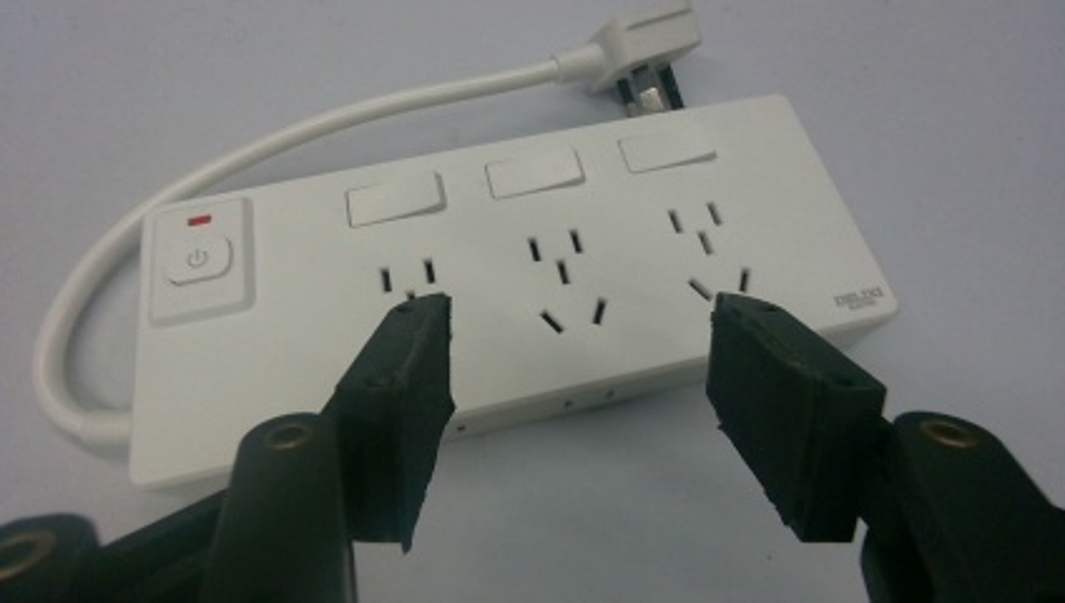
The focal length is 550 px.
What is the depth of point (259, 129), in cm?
21.1
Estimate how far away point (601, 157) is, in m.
0.18
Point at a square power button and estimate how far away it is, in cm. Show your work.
Pixel: (197, 232)
Edge pixels: (146, 265), (249, 259)
Span in the image = sqrt((249 - 146)^2 + (265 - 259)^2) = 103 px
True span: about 3.1 cm
Depth = focal length * true span / span in the image = 550 * 3.1 / 103 = 16.6 cm
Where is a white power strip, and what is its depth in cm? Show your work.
Pixel: (581, 232)
Edge pixels: (139, 350), (851, 221)
Span in the image = sqrt((851 - 139)^2 + (350 - 221)^2) = 724 px
True span: about 21.1 cm
Depth = focal length * true span / span in the image = 550 * 21.1 / 724 = 16.0 cm
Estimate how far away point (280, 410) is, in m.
0.14
